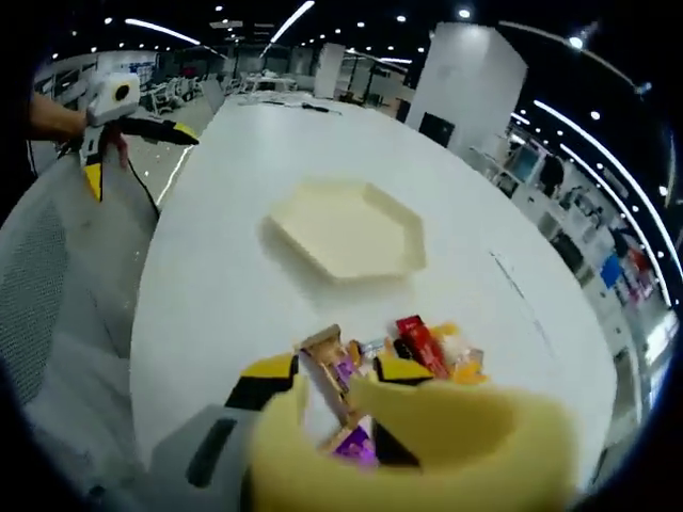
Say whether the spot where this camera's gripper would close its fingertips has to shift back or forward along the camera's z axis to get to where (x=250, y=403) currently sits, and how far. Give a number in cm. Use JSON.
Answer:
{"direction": "back", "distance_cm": 6.6}

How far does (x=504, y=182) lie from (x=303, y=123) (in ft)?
10.660

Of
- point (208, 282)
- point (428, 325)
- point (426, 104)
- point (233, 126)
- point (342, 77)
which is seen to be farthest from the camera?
point (342, 77)

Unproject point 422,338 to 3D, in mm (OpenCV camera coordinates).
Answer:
(83, 81, 204)

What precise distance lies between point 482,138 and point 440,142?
0.709 m

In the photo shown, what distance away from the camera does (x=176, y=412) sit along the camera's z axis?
11.1cm

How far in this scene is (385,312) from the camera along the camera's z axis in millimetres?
235

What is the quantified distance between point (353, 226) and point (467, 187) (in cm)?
58.1

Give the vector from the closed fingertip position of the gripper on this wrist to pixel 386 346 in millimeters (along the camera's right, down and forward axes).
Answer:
(35, 30, 75)

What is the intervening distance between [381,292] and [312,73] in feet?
20.817

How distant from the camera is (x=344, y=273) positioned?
9.85 inches

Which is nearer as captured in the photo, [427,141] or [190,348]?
[190,348]

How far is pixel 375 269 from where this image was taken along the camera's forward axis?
268 mm

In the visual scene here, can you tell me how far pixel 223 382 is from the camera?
0.476 feet

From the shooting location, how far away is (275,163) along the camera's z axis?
1.372 ft

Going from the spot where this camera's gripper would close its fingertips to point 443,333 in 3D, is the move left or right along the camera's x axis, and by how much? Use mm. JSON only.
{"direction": "right", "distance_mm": 102}

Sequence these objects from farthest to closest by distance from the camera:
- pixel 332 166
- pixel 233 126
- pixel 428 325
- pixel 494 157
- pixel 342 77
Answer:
pixel 342 77 → pixel 494 157 → pixel 233 126 → pixel 332 166 → pixel 428 325

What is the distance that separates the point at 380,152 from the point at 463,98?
2.455 metres

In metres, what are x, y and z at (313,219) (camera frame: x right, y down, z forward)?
(-0.036, -0.054, 0.308)

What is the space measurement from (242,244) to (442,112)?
3.077 meters

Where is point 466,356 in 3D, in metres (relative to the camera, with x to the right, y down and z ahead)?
(0.134, 0.104, 0.192)

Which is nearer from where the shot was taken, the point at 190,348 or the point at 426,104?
the point at 190,348

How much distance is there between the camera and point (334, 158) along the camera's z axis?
50.0 cm

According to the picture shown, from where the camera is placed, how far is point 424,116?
220.8cm

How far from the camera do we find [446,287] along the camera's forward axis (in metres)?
0.285

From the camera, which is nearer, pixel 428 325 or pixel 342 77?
pixel 428 325

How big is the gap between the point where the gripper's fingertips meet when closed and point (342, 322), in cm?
8.8
